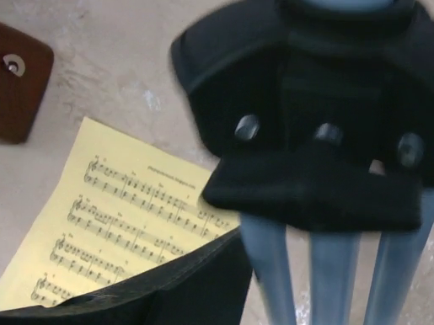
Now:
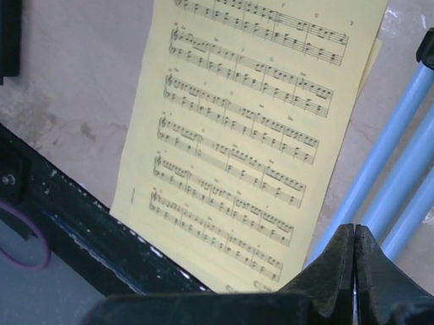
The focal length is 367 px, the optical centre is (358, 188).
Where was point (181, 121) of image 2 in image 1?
[65, 284]
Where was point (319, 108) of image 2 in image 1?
hidden
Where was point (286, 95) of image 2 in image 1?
hidden
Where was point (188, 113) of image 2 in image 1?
[75, 276]
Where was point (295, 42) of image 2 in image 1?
[195, 227]
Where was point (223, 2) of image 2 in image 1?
[133, 186]
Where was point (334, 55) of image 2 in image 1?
hidden
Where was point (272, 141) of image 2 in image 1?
hidden
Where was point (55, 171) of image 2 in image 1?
out of view
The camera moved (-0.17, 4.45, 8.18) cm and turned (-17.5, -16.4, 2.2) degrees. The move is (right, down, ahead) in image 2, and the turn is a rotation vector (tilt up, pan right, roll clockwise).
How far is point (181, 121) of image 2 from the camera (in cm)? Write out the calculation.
In image 1: (65, 284)
Lens distortion: too large to triangulate
Depth by eye ≈ 34.7 cm
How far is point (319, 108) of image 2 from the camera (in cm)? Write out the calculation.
In image 1: hidden, so can't triangulate
Depth by eye ≈ 29.3 cm
